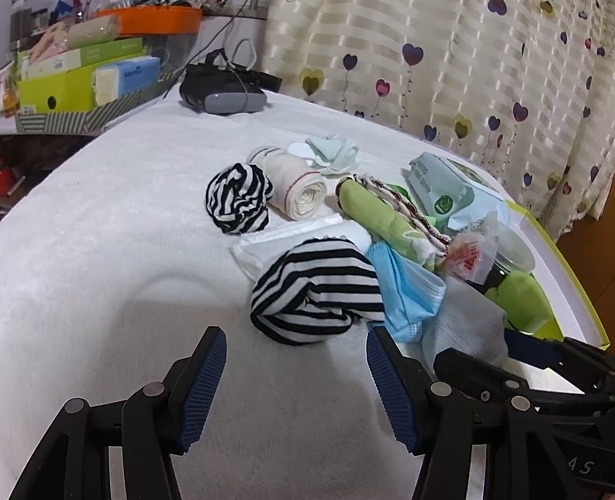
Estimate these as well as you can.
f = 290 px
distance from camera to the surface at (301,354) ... 158 millimeters
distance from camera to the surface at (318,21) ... 539 millimeters
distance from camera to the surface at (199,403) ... 78 millimeters
